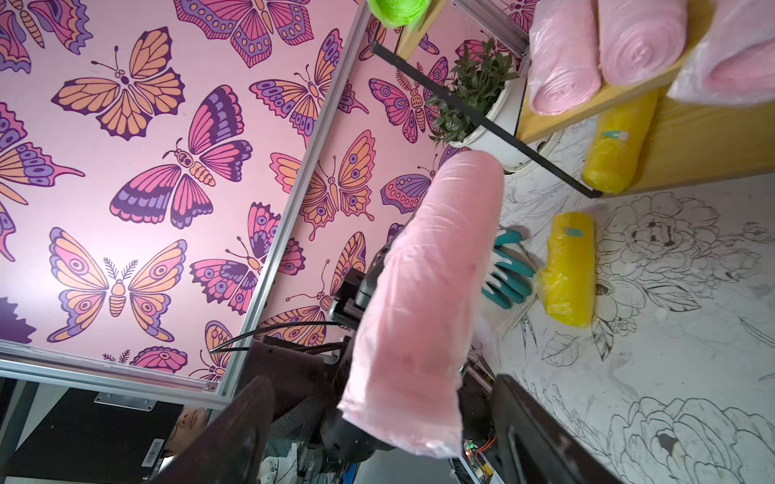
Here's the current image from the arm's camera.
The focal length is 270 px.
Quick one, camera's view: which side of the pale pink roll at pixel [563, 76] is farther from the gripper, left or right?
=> right
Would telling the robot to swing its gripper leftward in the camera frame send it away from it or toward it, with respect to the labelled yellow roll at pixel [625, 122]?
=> away from it
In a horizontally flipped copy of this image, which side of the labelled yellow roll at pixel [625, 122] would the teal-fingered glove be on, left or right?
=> right
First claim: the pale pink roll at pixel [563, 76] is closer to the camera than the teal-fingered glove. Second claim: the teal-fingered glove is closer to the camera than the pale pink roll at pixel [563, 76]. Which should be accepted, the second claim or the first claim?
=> the first claim
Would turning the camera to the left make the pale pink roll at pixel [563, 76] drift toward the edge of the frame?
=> yes
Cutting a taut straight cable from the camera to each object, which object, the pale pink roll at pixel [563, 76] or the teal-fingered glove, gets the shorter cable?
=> the pale pink roll
